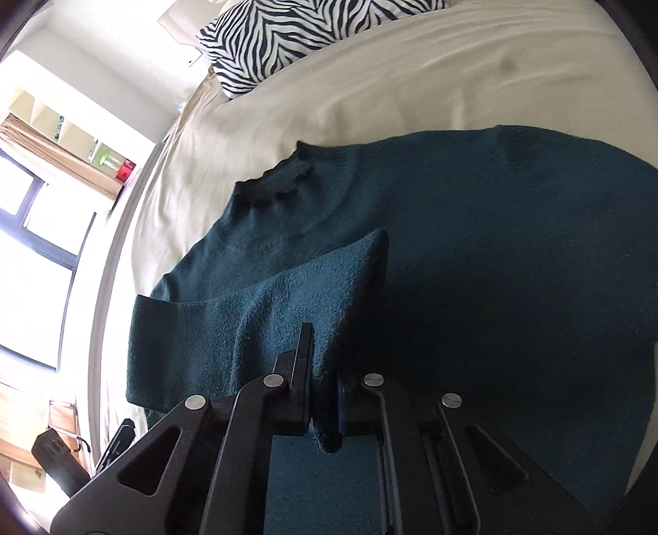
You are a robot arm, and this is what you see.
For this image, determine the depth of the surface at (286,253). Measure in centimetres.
22.8 centimetres
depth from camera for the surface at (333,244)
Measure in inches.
8.0 inches
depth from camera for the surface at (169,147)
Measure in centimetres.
73.4 centimetres
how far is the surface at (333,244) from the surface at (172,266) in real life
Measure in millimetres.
298 millimetres
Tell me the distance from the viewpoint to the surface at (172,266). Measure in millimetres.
363 millimetres
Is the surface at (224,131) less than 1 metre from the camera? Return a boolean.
True
